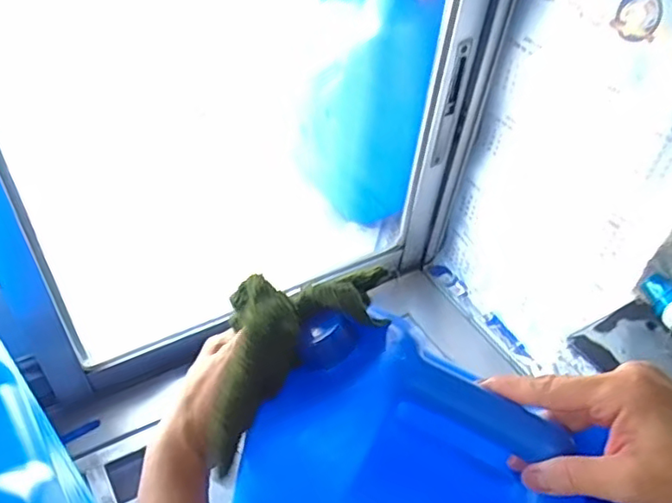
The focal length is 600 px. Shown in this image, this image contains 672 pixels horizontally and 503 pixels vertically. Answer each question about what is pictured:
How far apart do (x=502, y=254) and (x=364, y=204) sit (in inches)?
12.85

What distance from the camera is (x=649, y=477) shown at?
0.299 meters

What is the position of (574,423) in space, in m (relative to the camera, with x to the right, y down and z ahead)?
(0.138, 0.101, 0.349)

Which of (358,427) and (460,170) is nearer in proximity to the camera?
(358,427)

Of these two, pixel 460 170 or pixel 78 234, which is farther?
pixel 78 234

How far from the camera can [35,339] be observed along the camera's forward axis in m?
0.747

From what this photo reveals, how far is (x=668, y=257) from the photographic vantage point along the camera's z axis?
0.683 meters

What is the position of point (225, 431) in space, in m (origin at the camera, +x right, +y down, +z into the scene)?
(-0.064, 0.104, 0.328)

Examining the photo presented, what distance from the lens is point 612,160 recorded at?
2.483 ft

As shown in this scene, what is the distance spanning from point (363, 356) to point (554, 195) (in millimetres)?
579

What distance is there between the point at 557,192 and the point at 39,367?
74.0 cm

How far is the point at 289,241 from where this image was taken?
1.257 meters

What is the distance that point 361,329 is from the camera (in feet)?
1.226

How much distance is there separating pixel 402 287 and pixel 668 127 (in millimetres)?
518

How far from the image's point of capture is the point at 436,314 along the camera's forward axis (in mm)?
1066

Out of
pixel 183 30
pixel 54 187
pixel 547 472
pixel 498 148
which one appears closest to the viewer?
pixel 547 472

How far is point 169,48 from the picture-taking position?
47.03 inches

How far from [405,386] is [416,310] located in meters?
0.731

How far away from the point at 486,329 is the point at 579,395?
705 mm

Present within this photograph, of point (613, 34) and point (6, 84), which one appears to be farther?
point (6, 84)

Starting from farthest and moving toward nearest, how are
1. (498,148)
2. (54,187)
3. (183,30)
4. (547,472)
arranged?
(183,30) → (54,187) → (498,148) → (547,472)

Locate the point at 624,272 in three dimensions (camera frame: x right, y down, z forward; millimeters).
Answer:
(359, 32, 788)

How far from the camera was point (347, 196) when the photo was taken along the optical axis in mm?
1231
